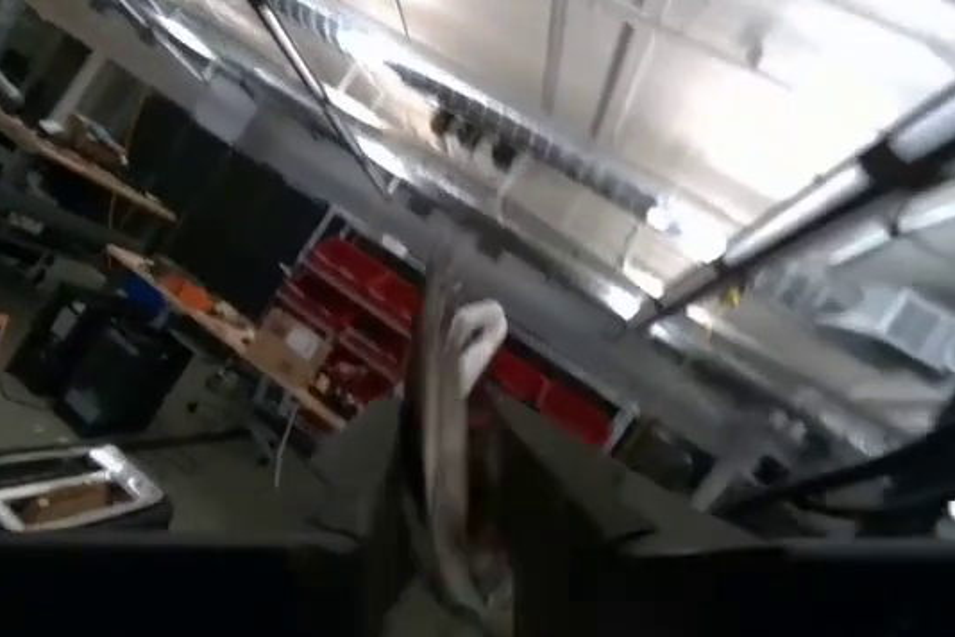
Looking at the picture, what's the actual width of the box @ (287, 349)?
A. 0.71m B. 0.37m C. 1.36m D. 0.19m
B. 0.37m
